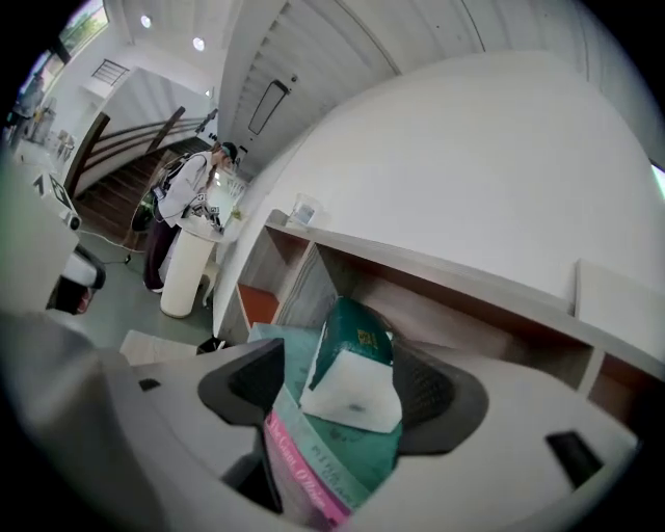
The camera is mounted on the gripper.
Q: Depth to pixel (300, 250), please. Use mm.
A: I'd estimate 494 mm.
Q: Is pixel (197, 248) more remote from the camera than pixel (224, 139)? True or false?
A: False.
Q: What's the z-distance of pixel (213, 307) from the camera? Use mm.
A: Estimated at 1225 mm.
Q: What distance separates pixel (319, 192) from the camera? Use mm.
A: It's about 582 mm away.
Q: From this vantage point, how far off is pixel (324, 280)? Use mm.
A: Roughly 259 mm from the viewpoint.
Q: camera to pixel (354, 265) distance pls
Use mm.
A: Approximately 274 mm.
